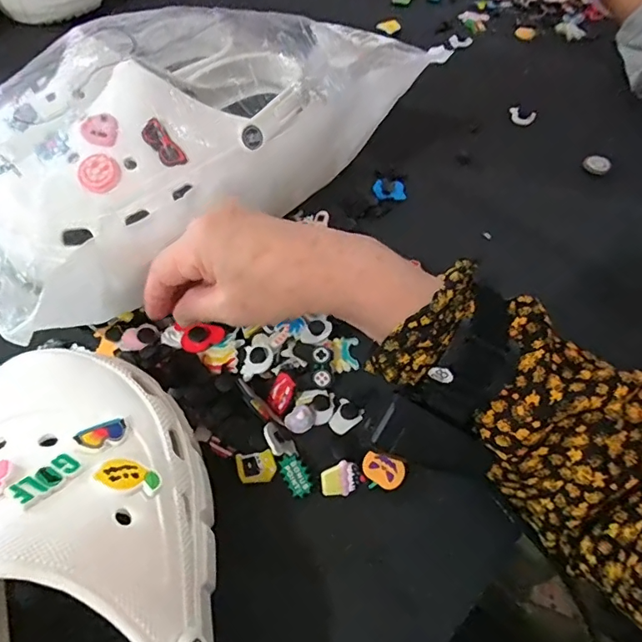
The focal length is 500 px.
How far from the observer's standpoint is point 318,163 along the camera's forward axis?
0.39m

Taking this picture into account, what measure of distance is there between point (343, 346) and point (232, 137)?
16.4 cm

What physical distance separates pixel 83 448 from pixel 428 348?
0.17 m

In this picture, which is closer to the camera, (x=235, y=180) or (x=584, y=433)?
(x=584, y=433)

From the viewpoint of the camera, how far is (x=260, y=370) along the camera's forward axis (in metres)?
0.33

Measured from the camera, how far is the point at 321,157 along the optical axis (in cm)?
39.0

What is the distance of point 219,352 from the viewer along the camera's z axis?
0.34m

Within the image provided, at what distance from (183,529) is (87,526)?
0.147 ft

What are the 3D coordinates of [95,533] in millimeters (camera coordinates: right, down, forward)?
(-88, 83, 190)

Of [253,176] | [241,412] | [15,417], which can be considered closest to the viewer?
[15,417]

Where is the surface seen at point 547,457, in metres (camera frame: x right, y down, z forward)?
(0.120, 0.072, 0.268)

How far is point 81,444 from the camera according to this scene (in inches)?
8.70

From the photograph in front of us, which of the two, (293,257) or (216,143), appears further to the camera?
(216,143)

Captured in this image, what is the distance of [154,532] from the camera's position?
0.681ft

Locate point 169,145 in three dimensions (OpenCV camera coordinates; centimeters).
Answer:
(-9.9, -11.4, 32.2)

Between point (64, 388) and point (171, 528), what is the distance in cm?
9.1

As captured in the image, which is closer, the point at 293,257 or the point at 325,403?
the point at 293,257

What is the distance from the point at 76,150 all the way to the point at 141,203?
5.6 cm

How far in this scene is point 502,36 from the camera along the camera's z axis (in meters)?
0.65

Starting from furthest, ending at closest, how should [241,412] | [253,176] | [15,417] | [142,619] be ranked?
[253,176], [241,412], [15,417], [142,619]

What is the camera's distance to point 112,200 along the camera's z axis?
314mm

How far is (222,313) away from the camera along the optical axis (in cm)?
27.2

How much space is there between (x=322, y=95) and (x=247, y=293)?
0.18 meters
